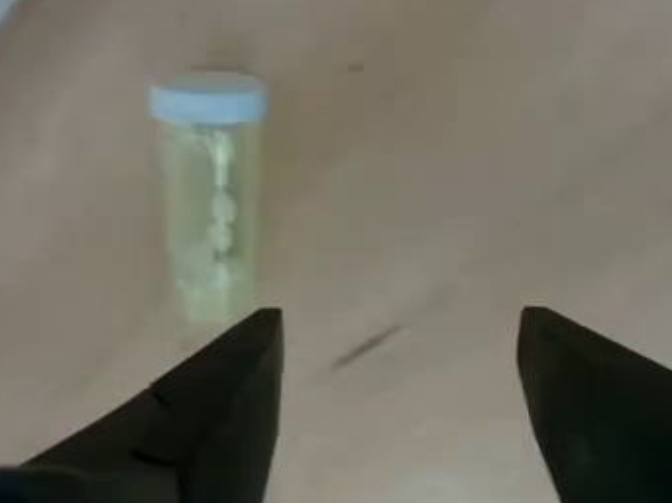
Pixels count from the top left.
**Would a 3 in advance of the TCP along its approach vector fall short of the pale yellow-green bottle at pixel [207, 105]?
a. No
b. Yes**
a

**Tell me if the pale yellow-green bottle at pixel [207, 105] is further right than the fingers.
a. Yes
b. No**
b

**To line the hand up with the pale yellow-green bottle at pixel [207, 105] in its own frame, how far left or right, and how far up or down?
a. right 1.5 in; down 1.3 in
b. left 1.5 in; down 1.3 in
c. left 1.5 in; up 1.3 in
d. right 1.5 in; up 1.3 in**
c

